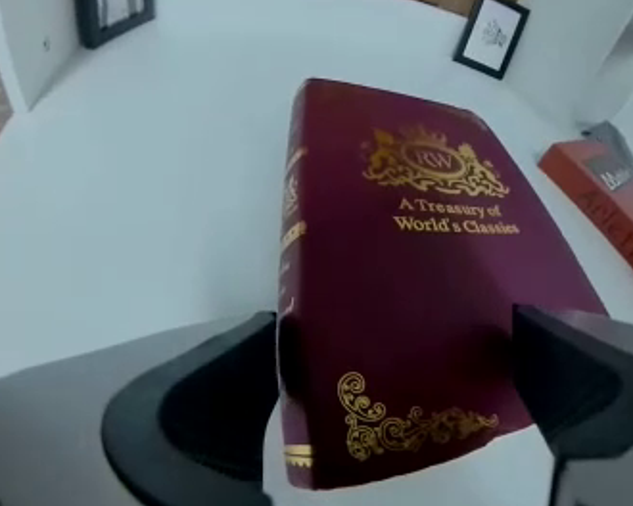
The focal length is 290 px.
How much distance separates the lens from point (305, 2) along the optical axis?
32.0 cm

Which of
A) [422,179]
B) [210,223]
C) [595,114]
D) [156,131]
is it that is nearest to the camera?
[422,179]

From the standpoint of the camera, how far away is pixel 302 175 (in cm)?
12.8

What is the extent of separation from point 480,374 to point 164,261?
155mm

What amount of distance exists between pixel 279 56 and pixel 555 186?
1.177 feet

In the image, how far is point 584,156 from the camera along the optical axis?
0.229 meters

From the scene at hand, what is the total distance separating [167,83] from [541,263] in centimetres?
31.4

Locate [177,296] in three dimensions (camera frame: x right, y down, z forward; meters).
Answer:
(-0.068, 0.023, 0.148)

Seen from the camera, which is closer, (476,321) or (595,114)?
(476,321)

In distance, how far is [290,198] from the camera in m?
0.127

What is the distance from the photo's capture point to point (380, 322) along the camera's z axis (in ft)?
0.355

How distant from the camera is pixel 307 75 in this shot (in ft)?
0.913

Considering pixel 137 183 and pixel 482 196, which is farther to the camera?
pixel 137 183

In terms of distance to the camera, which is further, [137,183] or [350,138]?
[137,183]

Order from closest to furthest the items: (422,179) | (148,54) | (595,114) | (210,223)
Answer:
(422,179), (210,223), (148,54), (595,114)

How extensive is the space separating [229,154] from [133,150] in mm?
67

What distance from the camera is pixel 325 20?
13.59 inches

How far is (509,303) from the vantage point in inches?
4.25

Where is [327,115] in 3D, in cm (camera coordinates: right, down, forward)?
(0.3, -7.0, 14.0)

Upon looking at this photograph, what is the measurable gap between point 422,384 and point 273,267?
9.5 centimetres

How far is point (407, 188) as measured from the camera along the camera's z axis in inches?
4.95

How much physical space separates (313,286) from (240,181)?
0.355ft

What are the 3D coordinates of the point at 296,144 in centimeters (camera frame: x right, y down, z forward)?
(-1.1, -5.1, 13.5)
